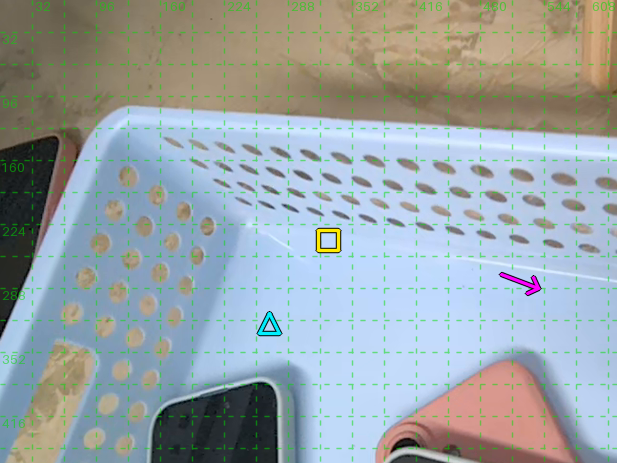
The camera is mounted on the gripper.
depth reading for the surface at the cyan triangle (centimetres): 33.9
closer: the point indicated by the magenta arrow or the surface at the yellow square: point indicated by the magenta arrow
